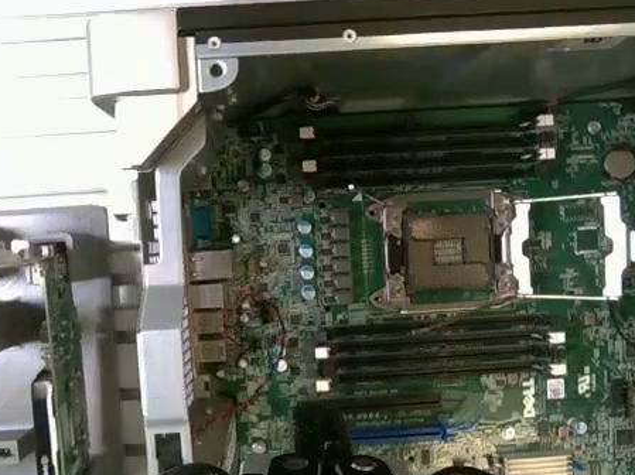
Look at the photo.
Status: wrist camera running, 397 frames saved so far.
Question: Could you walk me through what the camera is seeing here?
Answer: The camera is looking down into an open computer, where a green Dell circuit board fills most of the view. An open processor socket sits between two groups of long black memory slots, with ports along the board's left side. Pale metal and plastic parts are on the left, and dark gripper parts poke in at the bottom edge.

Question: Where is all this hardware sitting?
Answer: It's sitting inside an opened metal computer case.

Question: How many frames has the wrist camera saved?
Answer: It has saved 397 frames so far.

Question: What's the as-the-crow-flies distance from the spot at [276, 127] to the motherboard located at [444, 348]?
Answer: Somewhere around 17.9 cm.

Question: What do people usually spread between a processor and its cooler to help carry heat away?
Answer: Thermal paste

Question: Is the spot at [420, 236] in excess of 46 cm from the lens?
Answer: No

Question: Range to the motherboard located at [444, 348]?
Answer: Its depth is about 36.5 cm.

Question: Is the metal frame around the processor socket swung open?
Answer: Yes, the socket's metal frame is swung open to the right.

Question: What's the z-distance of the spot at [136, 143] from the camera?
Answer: Its depth is about 20.9 cm.

